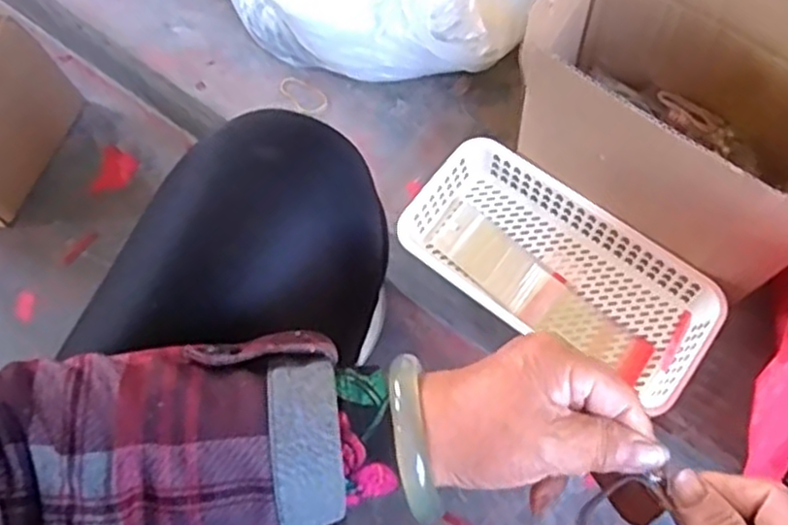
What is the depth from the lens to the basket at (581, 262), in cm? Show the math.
Opposite edges: (426, 182), (701, 362)
Real size across the view ≈ 28.7 cm
Apparent size = √((701 − 426)² + (362 − 182)²) = 329 px
Focal length ≈ 720 px
Depth = focal length × real size ÷ apparent size = 720 × 28.7 ÷ 329 = 62.8 cm
